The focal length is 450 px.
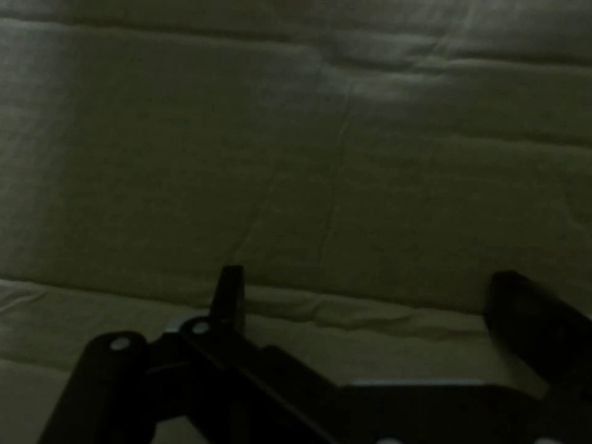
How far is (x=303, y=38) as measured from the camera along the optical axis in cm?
14.8

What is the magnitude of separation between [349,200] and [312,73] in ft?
0.145

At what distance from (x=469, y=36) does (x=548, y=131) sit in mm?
39

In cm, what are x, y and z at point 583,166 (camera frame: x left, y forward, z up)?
(-9.1, 14.7, 1.8)

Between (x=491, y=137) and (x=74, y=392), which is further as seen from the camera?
(x=491, y=137)

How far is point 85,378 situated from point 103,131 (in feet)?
0.314

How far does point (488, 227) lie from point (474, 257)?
0.036 feet

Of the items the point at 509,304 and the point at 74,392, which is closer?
the point at 74,392

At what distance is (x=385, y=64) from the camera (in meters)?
0.147

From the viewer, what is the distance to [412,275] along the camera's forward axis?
0.519 feet

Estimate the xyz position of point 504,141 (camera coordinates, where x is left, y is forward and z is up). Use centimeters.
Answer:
(-6.7, 14.8, 2.6)

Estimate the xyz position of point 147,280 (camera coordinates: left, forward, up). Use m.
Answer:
(0.056, 0.168, -0.022)

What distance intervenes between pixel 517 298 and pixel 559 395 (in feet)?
0.204

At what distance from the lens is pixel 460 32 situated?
0.143 metres

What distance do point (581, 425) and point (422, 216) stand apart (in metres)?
0.087

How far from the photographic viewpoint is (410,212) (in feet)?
0.507

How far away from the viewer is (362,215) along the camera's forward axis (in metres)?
0.156

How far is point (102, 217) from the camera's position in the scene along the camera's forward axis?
166 millimetres

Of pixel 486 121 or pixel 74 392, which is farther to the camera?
pixel 486 121

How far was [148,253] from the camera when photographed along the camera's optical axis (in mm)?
166

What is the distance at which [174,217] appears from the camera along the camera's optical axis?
0.163m
